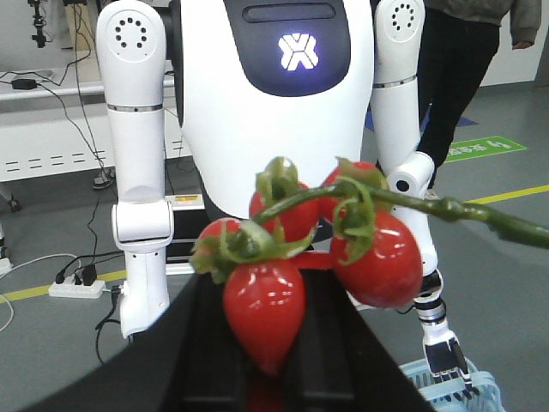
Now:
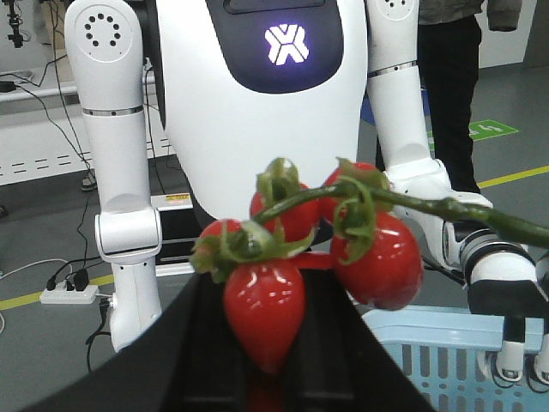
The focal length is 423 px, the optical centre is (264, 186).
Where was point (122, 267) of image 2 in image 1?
[134, 255]
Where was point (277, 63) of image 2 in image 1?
[289, 68]
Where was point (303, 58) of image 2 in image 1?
[312, 65]
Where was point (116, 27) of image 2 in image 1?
[143, 30]
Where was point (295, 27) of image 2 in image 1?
[307, 36]
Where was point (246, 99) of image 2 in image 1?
[259, 101]
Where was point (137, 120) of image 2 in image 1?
[157, 117]
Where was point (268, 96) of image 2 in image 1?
[279, 99]
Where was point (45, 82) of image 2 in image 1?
[65, 82]
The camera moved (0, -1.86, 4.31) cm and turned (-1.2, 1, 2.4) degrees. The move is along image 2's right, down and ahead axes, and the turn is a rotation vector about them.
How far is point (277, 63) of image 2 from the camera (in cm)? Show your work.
Match in image 1: (289, 68)
Lens distortion: small
Without the rotation = (289, 68) rotated by (1.2, -1, -2.4) degrees = (277, 58)
Parallax in y = 58 - 63 = -5 px, too small to triangulate
Estimated depth ~ 53.6 cm
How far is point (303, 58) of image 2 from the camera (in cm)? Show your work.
Match in image 1: (312, 65)
Lens distortion: small
Without the rotation = (312, 65) rotated by (1.2, -1, -2.4) degrees = (300, 54)
Parallax in y = 54 - 58 = -4 px, too small to triangulate
Estimated depth ~ 54.6 cm
